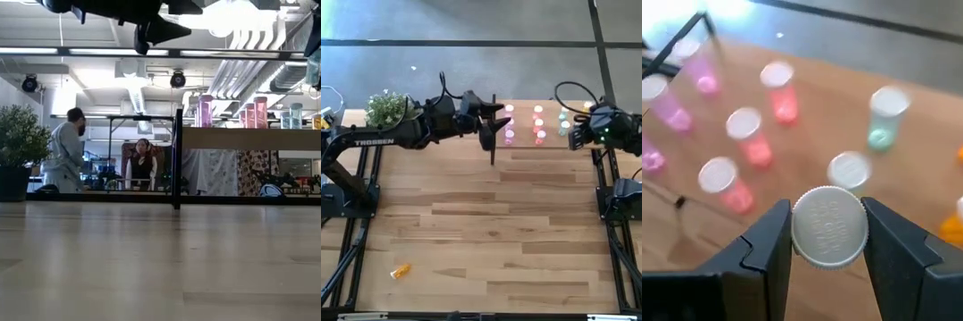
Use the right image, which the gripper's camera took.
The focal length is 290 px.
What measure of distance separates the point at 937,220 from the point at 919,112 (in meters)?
0.107

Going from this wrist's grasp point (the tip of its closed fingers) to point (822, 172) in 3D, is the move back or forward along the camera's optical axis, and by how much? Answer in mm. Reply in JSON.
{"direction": "forward", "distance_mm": 158}

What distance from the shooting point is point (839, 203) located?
0.317 feet

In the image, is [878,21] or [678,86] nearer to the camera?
[678,86]

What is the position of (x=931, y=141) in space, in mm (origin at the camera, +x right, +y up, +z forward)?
(120, 18, 270)

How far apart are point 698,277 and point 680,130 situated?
29.0 cm

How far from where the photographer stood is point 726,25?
6.401 feet

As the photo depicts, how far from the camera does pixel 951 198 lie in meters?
0.244

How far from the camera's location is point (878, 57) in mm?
1687

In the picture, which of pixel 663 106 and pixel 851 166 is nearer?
pixel 851 166

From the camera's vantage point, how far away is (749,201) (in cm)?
25.4

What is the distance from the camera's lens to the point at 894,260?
75mm

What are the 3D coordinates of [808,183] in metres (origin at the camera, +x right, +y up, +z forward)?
(0.005, -0.021, 0.263)

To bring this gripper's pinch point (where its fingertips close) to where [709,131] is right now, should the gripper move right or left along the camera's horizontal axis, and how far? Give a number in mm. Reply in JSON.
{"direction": "left", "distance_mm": 107}

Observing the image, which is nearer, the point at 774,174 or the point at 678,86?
the point at 774,174

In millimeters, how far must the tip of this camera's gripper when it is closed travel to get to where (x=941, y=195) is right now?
174

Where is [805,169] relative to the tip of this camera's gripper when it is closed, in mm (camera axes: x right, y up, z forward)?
(-7, 11, 161)

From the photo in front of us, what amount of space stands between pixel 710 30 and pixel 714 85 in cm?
9.4

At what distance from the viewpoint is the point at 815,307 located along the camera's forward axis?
1.162 ft

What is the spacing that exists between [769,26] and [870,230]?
80.32 inches

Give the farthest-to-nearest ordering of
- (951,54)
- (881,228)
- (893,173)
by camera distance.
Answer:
(951,54), (893,173), (881,228)

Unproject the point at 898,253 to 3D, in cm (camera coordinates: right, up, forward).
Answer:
(2.4, -2.3, 7.2)

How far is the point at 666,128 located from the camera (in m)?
0.308

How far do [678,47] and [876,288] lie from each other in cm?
27.3

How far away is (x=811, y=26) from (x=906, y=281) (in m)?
2.008

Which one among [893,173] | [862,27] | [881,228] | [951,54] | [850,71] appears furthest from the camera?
[862,27]

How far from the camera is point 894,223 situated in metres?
0.083
